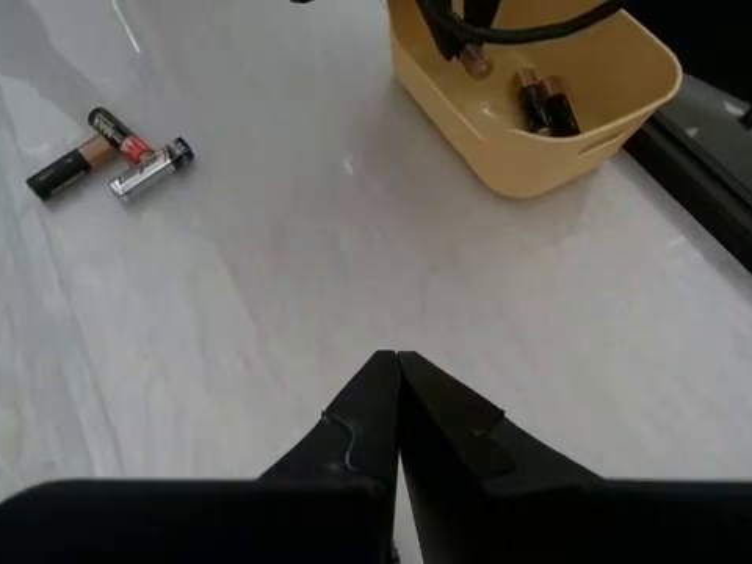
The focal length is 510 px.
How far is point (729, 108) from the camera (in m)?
1.517
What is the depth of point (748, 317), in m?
0.253
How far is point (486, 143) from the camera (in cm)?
25.6
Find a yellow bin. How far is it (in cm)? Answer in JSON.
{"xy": [613, 61], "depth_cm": 27.9}
